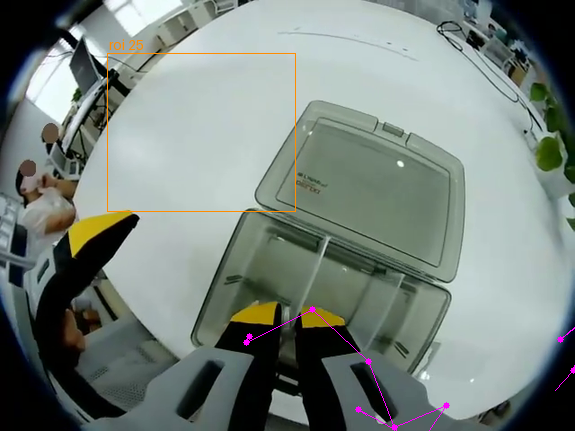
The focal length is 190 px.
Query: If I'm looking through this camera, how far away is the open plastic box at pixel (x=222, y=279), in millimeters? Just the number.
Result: 123
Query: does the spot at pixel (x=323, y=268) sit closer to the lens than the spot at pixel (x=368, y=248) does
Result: no
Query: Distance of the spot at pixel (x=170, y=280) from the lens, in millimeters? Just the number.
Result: 173
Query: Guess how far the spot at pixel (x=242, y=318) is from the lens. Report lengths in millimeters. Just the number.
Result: 84
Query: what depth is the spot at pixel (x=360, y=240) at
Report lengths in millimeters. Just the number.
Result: 121
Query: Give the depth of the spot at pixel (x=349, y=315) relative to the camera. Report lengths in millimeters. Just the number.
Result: 139
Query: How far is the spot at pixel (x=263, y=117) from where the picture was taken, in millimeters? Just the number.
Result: 198
